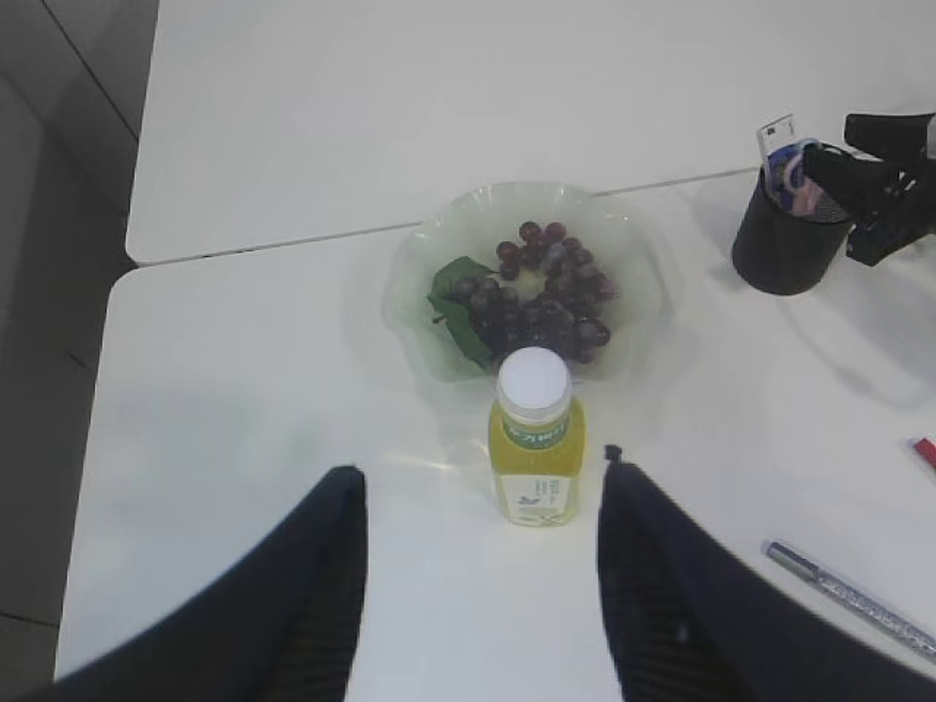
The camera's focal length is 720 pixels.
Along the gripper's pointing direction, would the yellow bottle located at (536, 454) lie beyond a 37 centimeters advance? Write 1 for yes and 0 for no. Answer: 0
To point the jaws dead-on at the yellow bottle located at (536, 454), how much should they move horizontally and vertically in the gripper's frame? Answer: Go 3.6 centimeters right and 15.3 centimeters down.
